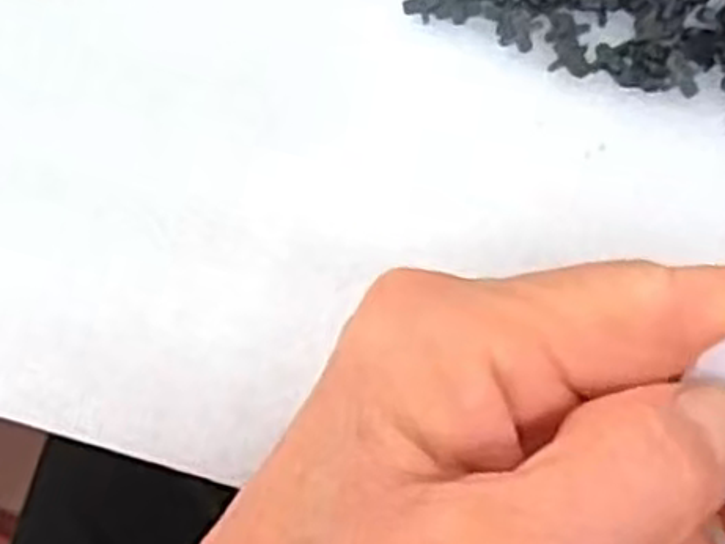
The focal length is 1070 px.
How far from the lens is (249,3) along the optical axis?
26.3 centimetres

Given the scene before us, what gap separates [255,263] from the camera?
24.1cm

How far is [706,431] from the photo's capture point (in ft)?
0.562

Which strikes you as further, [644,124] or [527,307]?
[644,124]

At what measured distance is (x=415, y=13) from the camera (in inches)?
10.12

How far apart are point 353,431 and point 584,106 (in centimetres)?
11.5

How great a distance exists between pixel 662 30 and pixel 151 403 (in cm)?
14.5

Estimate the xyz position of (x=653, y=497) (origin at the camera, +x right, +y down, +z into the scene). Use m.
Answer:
(0.042, 0.032, 0.157)

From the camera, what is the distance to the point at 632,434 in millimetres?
161

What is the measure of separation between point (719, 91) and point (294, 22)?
103 millimetres

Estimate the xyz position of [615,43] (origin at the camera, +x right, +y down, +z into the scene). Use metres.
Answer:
(0.060, -0.055, 0.250)

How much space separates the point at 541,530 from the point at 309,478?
0.122ft

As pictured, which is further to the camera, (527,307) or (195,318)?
(195,318)

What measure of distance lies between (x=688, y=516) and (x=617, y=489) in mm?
13

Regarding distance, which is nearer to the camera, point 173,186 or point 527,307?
point 527,307

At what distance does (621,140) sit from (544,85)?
2.2 centimetres

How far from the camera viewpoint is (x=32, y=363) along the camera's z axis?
0.239 meters

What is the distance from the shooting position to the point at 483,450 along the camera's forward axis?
0.169m

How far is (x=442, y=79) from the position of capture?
0.252 m

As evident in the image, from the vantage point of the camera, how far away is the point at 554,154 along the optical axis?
0.802 feet

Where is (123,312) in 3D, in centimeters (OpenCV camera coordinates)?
(-5.3, 0.9, 24.1)
